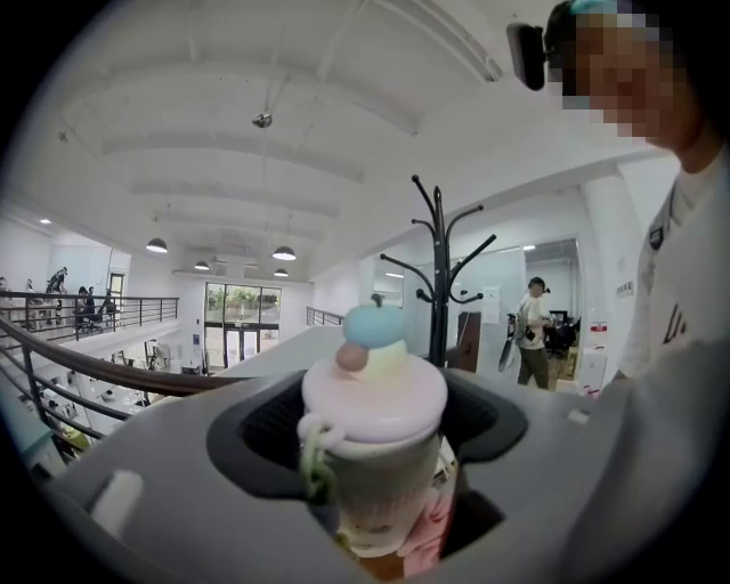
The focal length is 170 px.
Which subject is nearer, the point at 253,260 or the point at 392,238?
the point at 392,238

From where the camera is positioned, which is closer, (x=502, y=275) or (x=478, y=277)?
(x=502, y=275)

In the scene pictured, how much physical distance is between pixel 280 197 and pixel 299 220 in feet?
2.782

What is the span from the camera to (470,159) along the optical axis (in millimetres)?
1161

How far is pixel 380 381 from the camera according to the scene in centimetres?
8.1

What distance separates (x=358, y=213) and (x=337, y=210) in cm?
117.4

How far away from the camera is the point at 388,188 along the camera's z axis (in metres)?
2.243

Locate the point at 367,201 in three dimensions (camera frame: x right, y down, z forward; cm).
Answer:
(-1.2, -150.5, 275.4)

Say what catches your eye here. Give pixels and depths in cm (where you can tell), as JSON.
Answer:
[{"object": "coat rack", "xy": [439, 274], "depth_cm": 50.5}, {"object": "cloth", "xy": [424, 538]}, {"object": "standing person", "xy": [533, 333]}, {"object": "container", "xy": [373, 439], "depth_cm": 6.4}]

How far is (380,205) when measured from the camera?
2391 millimetres

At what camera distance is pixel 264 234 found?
4477mm

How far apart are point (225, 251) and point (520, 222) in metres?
7.830

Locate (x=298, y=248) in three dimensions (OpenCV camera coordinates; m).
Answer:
(-2.344, -1.373, 5.423)

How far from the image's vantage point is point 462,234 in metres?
3.119

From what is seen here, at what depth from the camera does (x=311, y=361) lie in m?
2.077

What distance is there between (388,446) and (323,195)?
4001mm

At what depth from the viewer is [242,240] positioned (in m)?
4.672

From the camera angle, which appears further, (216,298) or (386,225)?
(216,298)
